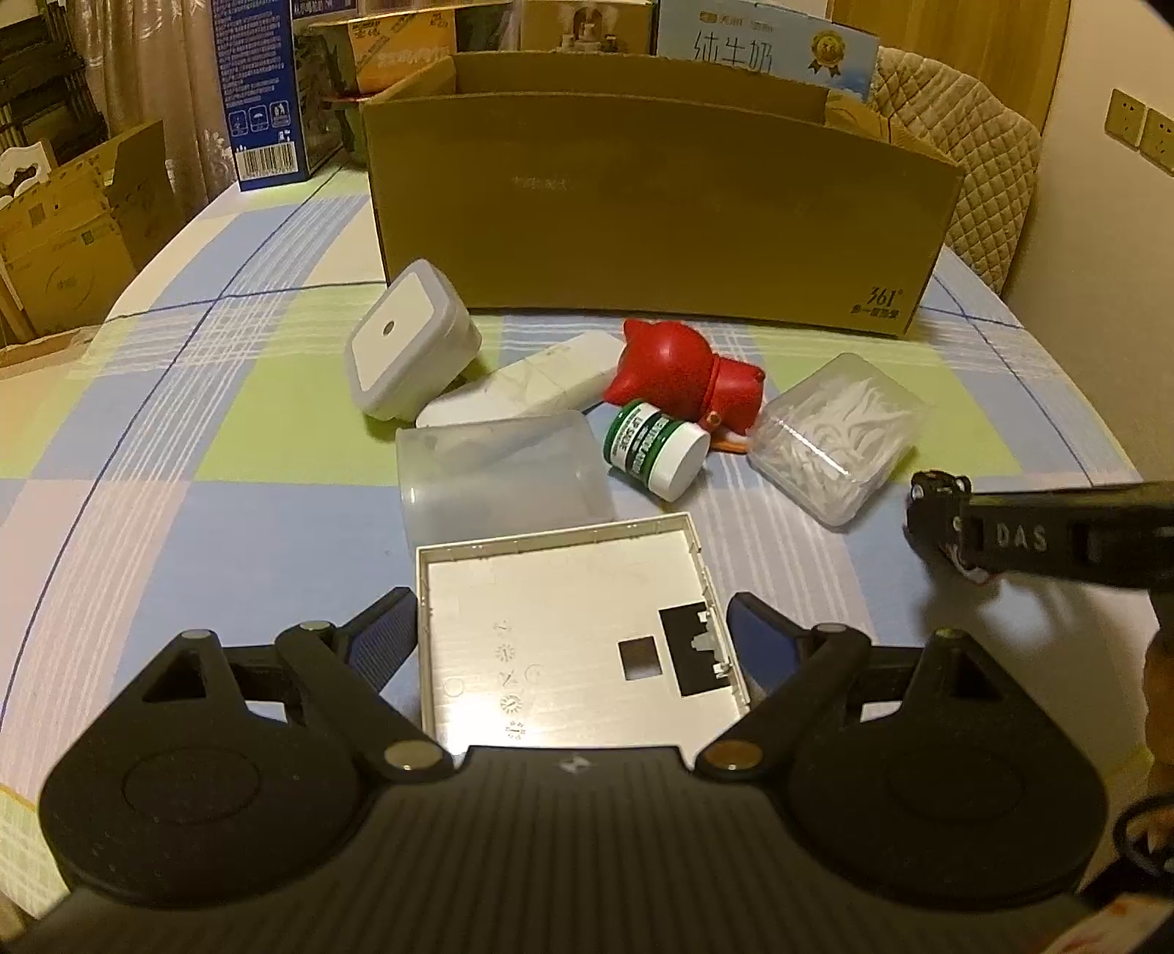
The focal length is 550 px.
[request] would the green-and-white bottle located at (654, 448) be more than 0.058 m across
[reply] Nope.
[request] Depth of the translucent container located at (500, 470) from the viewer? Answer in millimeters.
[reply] 194
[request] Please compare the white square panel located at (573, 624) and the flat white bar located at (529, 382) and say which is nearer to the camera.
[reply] white square panel
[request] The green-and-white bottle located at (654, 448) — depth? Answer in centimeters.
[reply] 20.2
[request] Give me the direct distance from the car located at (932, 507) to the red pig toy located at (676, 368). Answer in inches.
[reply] 4.8
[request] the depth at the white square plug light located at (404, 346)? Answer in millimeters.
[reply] 217
